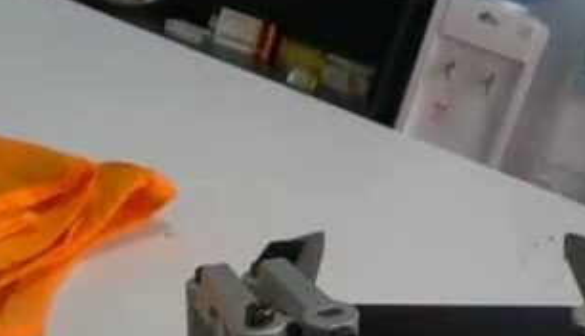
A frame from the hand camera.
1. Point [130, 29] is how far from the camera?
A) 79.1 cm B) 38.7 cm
A) 79.1 cm
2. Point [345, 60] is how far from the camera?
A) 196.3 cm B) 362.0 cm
A) 196.3 cm
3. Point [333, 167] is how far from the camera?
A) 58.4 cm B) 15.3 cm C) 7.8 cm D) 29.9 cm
A) 58.4 cm
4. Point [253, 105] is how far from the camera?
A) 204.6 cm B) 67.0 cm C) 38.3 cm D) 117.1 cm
B) 67.0 cm
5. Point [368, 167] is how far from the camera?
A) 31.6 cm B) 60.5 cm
B) 60.5 cm
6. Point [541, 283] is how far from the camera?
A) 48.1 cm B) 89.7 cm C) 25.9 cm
A) 48.1 cm
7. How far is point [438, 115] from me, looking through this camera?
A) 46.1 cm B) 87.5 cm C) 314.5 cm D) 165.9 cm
D) 165.9 cm
